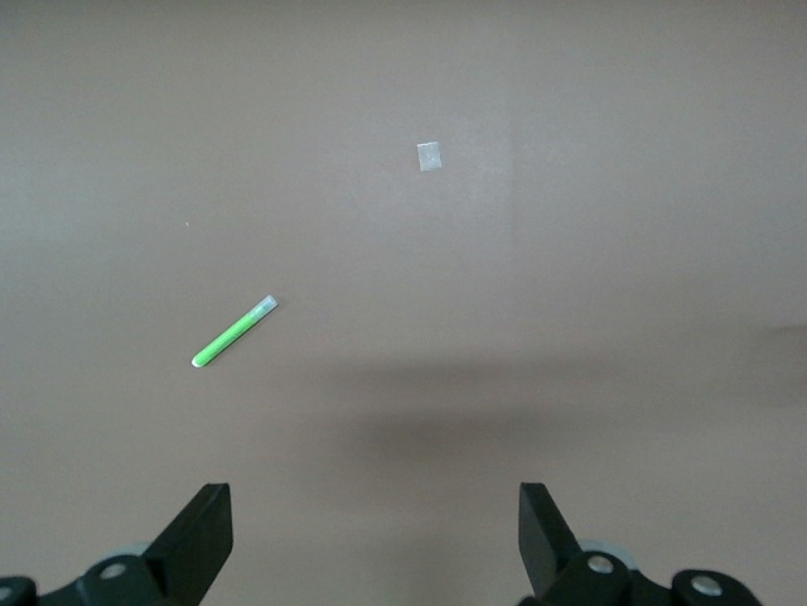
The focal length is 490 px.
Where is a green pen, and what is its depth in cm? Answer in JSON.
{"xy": [233, 333], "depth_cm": 59.8}
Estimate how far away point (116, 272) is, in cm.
60.8
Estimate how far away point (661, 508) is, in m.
0.577
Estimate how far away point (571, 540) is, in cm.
11.6
